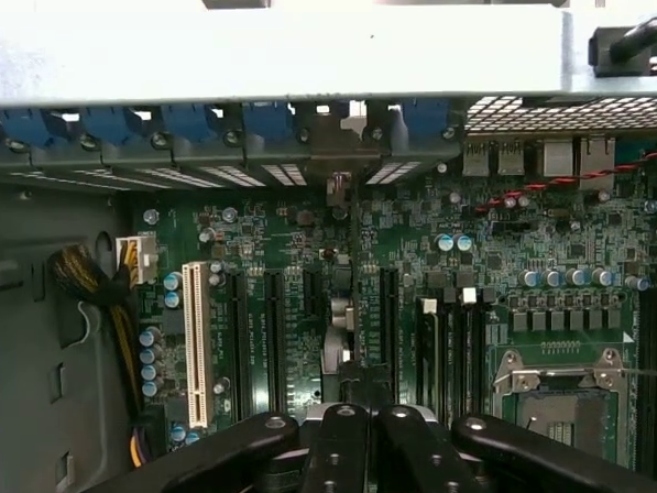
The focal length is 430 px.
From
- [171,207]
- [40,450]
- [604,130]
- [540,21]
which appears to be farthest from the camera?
[171,207]

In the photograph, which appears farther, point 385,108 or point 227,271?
point 227,271

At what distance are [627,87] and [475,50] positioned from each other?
0.031 m

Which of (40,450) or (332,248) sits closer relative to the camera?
(40,450)

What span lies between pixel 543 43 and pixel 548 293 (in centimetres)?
18.4

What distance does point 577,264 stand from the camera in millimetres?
233

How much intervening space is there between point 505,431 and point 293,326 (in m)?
0.150

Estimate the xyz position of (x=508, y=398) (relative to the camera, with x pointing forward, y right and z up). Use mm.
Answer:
(237, 100, -85)

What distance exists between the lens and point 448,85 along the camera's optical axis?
0.081 metres

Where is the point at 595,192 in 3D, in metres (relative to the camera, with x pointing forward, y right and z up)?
(0.223, 0.141, 0.029)

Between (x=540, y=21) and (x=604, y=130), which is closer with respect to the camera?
(x=540, y=21)

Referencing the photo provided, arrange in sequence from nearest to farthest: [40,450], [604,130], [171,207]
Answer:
[40,450] < [604,130] < [171,207]

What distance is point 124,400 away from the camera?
0.234m

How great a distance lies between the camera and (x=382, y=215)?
0.763ft

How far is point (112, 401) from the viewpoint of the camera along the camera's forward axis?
0.221 metres

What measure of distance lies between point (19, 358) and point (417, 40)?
0.554ft

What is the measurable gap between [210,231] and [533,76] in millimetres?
184

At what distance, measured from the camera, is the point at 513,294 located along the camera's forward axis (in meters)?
0.234

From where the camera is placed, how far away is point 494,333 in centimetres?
23.5

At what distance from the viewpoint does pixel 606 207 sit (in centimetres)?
23.2

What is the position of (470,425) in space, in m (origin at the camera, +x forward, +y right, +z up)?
(0.100, 0.033, -0.042)

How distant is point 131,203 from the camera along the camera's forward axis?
232 mm

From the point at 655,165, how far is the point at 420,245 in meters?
0.135
